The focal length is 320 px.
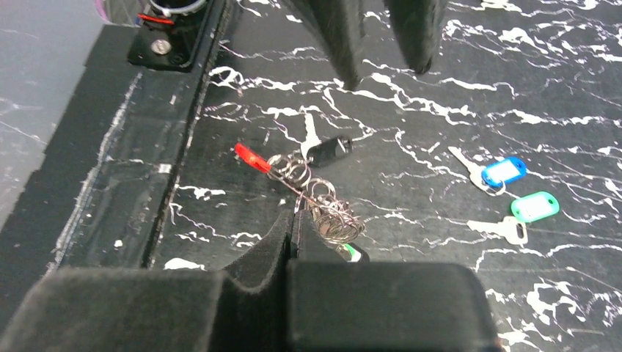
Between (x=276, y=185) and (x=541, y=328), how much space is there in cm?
24.5

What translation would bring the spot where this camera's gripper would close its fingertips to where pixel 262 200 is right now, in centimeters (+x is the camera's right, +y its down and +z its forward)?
(-3.6, 0.1, 13.3)

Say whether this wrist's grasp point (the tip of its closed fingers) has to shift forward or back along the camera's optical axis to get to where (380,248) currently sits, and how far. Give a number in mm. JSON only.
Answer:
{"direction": "forward", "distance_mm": 120}

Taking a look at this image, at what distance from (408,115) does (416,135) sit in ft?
0.080

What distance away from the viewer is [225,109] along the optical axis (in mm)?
321

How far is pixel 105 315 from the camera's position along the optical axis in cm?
3.0

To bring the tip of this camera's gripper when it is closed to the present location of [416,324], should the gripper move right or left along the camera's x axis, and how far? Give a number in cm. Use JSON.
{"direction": "right", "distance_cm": 1.8}

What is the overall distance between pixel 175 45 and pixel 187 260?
0.781ft

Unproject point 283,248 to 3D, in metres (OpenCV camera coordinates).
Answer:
(-0.008, 0.021, 0.094)

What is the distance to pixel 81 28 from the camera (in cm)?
35.8

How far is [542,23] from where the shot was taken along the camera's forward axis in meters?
0.401

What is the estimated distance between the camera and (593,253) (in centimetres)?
27.8

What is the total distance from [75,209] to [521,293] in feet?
1.248

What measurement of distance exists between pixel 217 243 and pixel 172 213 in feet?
0.160

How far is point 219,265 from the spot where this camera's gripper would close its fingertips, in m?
0.137

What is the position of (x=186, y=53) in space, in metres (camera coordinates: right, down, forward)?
(-0.136, -0.137, 0.344)

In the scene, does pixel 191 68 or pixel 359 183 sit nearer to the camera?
pixel 359 183

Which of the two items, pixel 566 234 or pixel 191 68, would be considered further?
pixel 191 68

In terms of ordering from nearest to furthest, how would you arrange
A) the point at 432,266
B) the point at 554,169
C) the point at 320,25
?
1. the point at 432,266
2. the point at 320,25
3. the point at 554,169

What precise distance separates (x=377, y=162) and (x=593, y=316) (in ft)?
0.702

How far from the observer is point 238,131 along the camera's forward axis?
1.019ft

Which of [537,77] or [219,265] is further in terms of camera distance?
[537,77]

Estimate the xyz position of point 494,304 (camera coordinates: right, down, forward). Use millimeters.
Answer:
(148, 102, 255)

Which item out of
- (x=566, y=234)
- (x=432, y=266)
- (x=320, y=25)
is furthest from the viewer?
(x=566, y=234)

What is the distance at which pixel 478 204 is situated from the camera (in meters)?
0.291

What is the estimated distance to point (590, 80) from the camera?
0.365 metres

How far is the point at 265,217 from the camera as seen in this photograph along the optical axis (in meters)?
0.276
